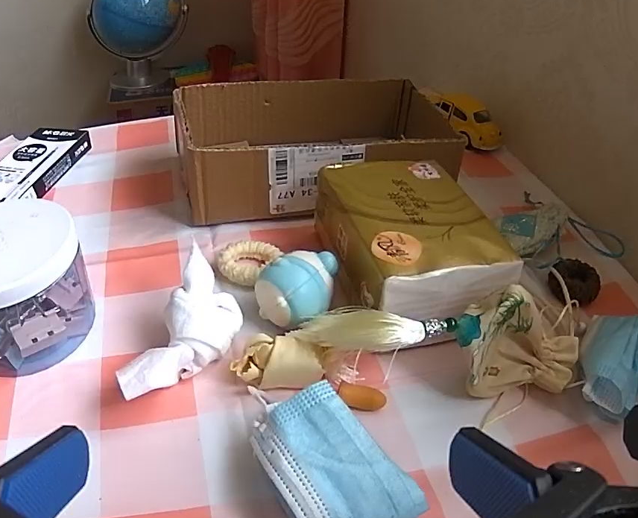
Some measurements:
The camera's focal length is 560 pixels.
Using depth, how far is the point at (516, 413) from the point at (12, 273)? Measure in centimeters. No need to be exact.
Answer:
30 centimeters
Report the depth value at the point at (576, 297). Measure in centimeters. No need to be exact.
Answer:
38 centimeters
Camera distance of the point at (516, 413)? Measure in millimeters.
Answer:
303 millimeters
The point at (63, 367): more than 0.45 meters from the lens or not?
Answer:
no
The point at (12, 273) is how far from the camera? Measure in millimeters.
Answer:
276 millimeters
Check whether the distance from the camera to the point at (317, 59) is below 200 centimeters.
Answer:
yes
